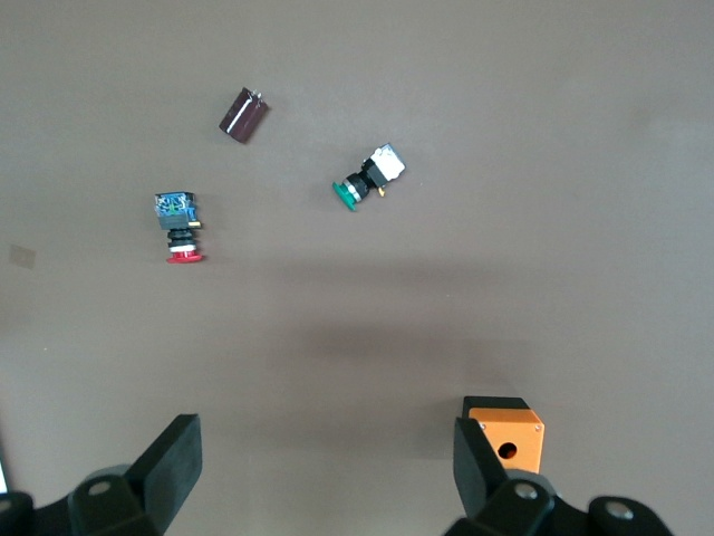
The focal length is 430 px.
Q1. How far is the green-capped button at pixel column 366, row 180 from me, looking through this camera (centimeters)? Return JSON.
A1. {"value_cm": 48}

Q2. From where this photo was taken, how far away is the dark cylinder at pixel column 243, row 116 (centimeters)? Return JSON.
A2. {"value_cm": 46}

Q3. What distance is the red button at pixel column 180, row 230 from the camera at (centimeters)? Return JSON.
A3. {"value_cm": 49}

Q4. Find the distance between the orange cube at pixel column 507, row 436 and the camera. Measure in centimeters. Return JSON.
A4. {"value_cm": 49}

